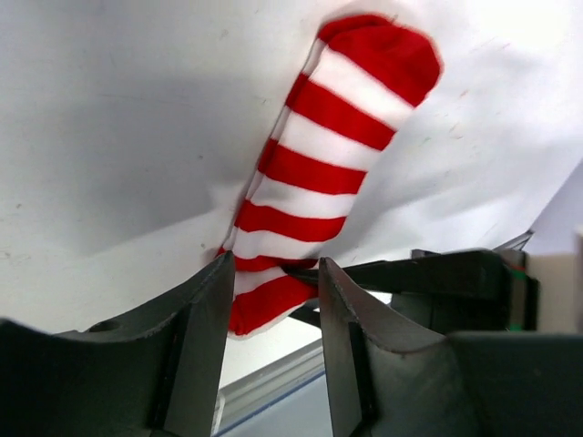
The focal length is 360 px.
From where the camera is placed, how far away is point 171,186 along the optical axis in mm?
149

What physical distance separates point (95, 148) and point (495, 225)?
0.53 m

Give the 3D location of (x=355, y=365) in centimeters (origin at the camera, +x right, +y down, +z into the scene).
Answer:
(1.2, 2.7, 6.7)

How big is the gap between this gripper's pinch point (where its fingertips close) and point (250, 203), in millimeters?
40

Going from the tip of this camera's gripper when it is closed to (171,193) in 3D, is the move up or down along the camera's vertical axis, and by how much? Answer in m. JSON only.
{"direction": "up", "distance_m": 0.029}

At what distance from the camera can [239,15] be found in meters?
0.12

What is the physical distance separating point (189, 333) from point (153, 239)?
85 millimetres

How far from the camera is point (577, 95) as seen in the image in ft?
1.25

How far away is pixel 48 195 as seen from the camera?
0.12m

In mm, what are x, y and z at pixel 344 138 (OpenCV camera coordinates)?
(27, -40, 176)

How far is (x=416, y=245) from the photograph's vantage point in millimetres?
363

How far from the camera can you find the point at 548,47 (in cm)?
27.6

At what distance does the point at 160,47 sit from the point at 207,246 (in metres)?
0.10

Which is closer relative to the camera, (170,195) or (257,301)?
(170,195)

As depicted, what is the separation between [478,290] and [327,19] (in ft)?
0.42

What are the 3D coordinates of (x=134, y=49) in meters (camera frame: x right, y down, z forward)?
(-0.049, -0.054, 0.111)

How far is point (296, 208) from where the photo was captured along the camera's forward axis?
0.19 metres

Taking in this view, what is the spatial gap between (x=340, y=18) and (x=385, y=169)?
11.4cm

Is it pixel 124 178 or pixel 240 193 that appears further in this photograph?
pixel 240 193

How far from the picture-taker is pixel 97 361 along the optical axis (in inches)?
1.87

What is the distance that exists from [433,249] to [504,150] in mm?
125

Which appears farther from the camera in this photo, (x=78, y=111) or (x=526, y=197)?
(x=526, y=197)

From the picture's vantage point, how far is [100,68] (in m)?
0.11

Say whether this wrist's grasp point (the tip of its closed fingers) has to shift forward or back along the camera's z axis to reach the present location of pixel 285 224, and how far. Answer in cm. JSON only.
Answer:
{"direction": "forward", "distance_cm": 4.4}

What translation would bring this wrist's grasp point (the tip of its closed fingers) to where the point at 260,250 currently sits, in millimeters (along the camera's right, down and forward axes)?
(-10, -1, 47)

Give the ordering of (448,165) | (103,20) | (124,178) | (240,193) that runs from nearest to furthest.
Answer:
(103,20) → (124,178) → (240,193) → (448,165)

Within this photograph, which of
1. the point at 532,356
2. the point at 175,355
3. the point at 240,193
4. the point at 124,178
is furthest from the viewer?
the point at 240,193
